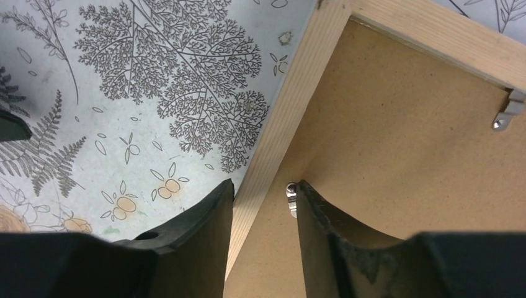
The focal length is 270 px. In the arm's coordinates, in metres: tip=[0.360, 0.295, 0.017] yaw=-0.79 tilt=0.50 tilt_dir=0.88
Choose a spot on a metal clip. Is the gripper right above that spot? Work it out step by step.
Metal clip: pixel (513, 108)
Where the gripper would land: (264, 185)
Gap right in the image: about 0.121 m
Gap up in the image: about 0.043 m
Image right, in the arm's axes = (cos(yaw), sin(yaw)) = (cos(-0.79), sin(-0.79)) = (0.704, -0.710)
Image up, in the arm's axes = (-sin(yaw), cos(yaw)) = (0.710, 0.704)
Move = gap right * image right + gap up * image up = 0.121 * (0.704, -0.710) + 0.043 * (0.710, 0.704) = (0.116, -0.056) m
Goal = tip + move = (0.360, 0.295) + (0.116, -0.056) = (0.476, 0.239) m
Distance to move = sqrt(0.116^2 + (-0.056)^2) = 0.129 m
Lined up (within 0.02 m)? 0.129 >= 0.02, so no
